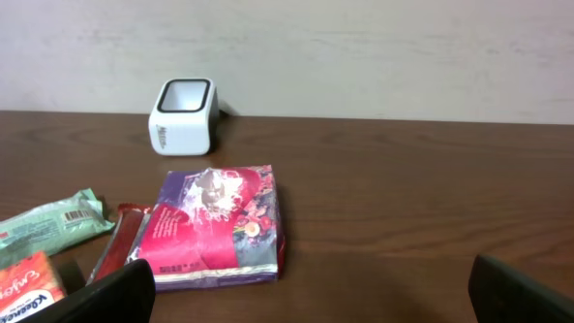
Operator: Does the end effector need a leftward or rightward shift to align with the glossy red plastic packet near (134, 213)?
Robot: left
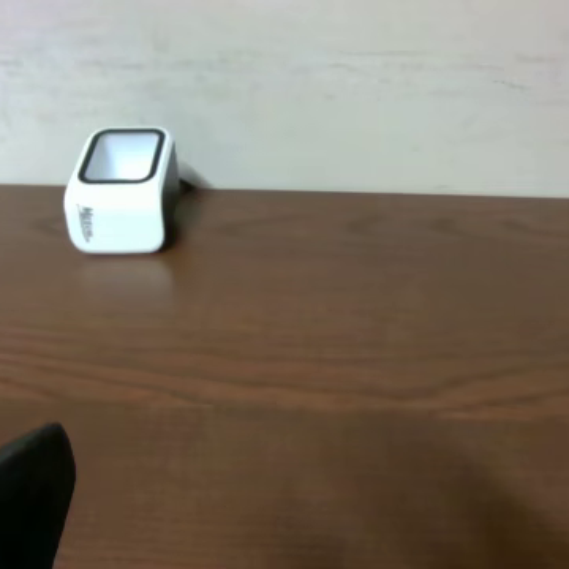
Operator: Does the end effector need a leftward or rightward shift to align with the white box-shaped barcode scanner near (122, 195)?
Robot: left
